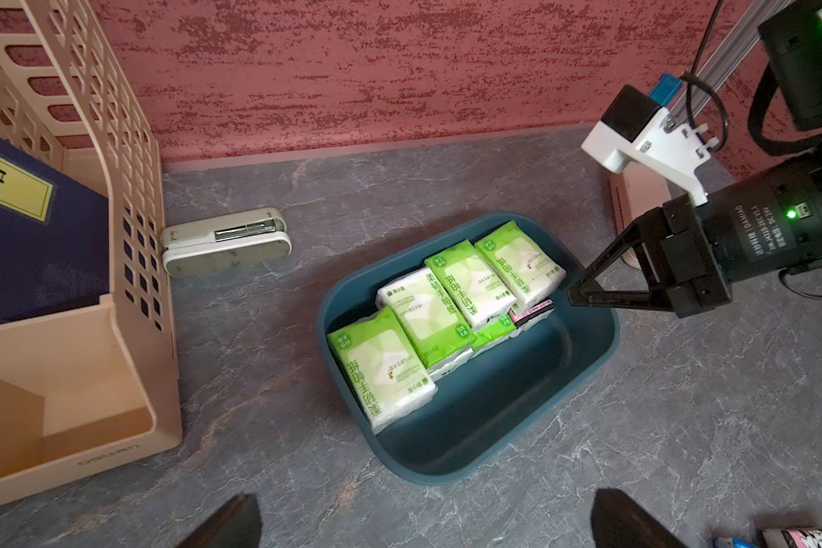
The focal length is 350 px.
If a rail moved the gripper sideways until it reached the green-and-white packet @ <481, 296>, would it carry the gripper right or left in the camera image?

Right.

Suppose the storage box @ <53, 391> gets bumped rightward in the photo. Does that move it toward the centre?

Yes.

